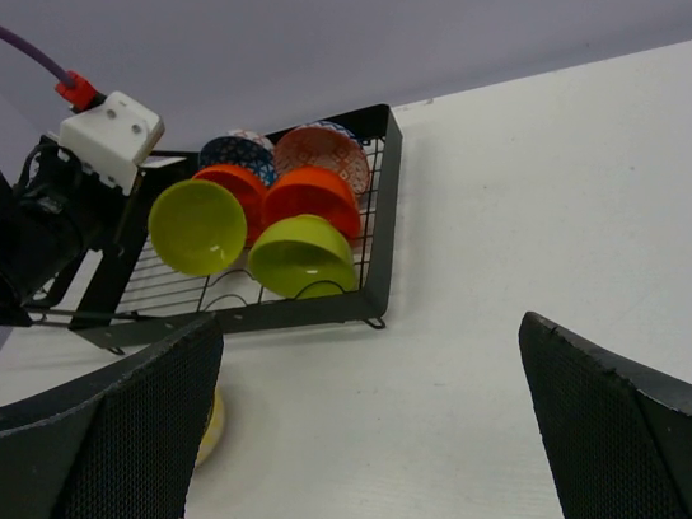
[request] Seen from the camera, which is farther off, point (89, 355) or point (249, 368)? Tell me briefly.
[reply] It's point (89, 355).
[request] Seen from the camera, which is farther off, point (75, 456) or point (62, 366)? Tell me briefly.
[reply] It's point (62, 366).
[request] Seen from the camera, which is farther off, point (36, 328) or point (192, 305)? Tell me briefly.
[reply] It's point (36, 328).
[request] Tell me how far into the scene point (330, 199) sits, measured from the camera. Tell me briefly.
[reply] Its depth is about 53.0 cm.
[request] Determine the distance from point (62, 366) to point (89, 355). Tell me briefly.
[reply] I get 4.6 cm.
